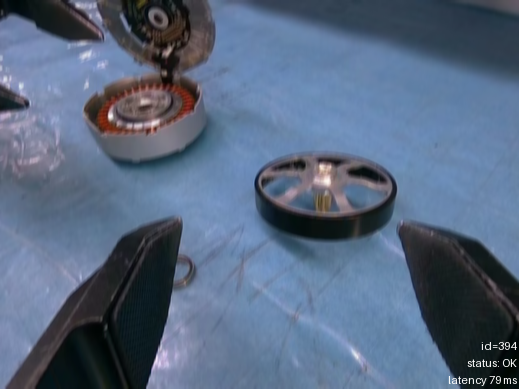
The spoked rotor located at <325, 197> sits 190 mm from the camera.
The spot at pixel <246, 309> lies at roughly 175 mm from the camera.
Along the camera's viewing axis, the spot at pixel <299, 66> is 365 mm out.
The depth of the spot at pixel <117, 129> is 243 mm.
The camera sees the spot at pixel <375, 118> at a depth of 292 mm.
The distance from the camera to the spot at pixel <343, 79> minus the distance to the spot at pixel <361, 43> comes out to -61 mm.
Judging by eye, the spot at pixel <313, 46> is 400 mm from the camera.
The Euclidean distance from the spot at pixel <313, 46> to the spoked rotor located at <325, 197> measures 283 mm.
